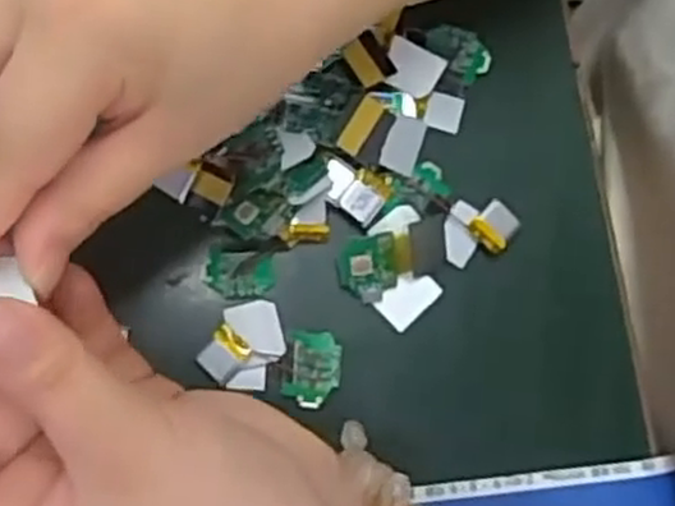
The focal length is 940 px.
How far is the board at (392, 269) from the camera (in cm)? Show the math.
Opposite edges: (344, 288), (419, 216)
Physical size ≈ 3.6 cm
Apparent size = √((419 − 344)² + (288 − 216)²) = 104 px
Depth = focal length × physical size ÷ apparent size = 940 × 3.6 ÷ 104 = 32.5 cm
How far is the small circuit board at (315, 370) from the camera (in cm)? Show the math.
Opposite edges: (311, 331), (311, 409)
Physical size ≈ 2.7 cm
Apparent size = 409 − 331 = 78 px
Depth = focal length × physical size ÷ apparent size = 940 × 2.7 ÷ 78 = 32.5 cm
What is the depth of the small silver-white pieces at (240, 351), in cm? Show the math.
Opposite edges: (271, 301), (221, 386)
Physical size ≈ 3.4 cm
Apparent size = √((271 − 221)² + (386 − 301)²) = 99 px
Depth = focal length × physical size ÷ apparent size = 940 × 3.4 ÷ 99 = 32.3 cm
